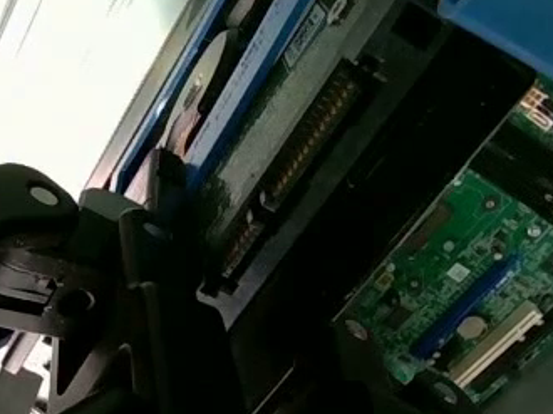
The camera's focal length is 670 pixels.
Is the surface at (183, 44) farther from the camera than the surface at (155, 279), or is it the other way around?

the surface at (183, 44)

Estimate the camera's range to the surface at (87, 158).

45.5 centimeters

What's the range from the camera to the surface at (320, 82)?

12.2 centimeters

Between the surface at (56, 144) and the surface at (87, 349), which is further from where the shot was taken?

the surface at (56, 144)

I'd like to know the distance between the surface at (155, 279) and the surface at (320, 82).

4.7 centimeters

